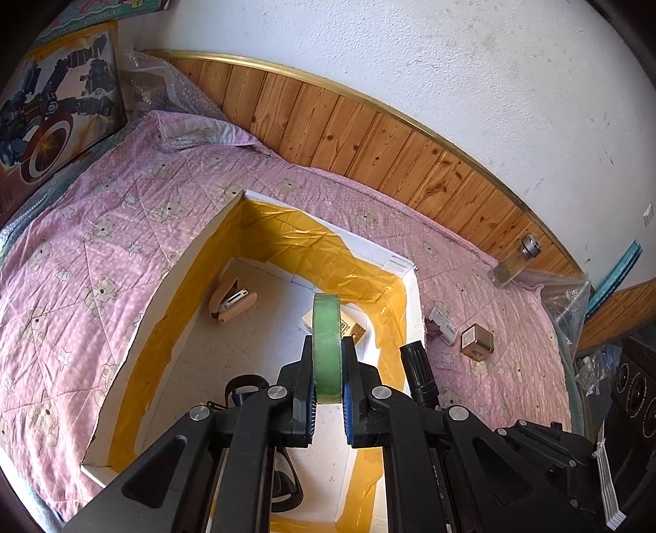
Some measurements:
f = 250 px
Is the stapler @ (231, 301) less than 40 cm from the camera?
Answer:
Yes
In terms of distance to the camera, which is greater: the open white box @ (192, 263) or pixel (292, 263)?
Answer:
Pixel (292, 263)
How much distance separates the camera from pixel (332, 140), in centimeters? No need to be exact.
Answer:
54 cm
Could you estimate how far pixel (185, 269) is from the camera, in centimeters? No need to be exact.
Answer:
20 cm
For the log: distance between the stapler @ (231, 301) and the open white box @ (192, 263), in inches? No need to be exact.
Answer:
3 in
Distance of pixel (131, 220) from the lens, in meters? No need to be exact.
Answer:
0.31 m
